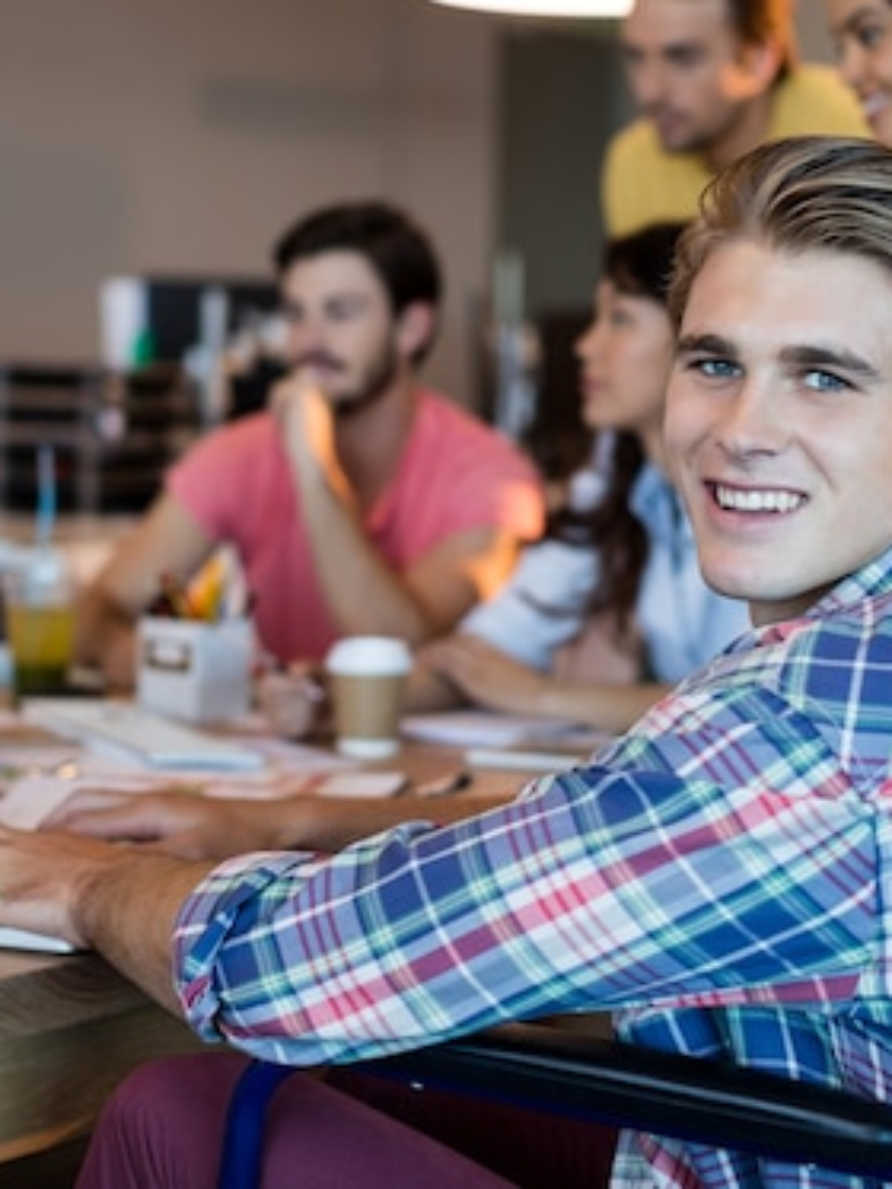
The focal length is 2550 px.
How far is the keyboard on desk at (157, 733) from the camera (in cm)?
251.2
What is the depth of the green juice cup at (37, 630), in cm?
285.0
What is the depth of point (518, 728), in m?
2.666
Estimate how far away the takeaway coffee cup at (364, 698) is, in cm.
253.1
